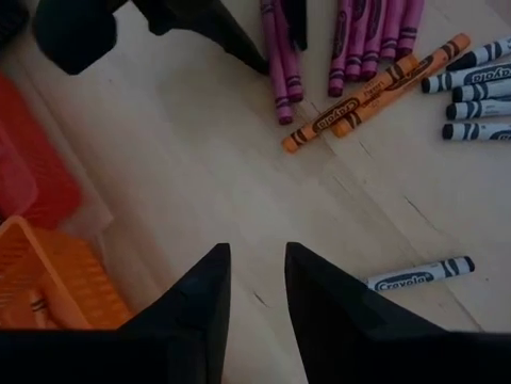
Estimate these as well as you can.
side shift to align with the magenta crayon at <343, 22>: 5.8 cm right.
lateral move to align with the grey-white crayon at <454, 267>: 10.7 cm right.
distance, fingertips to the brown-orange crayon stick at <399, 69>: 14.2 cm.
fingertip plane to the orange basket at <64, 277>: 6.0 cm.
TCP lateral offset to the orange basket at <64, 277>: 9.6 cm left.
Camera frame vertical offset sign from the gripper's centerline for the orange basket at <64, 277>: Down.
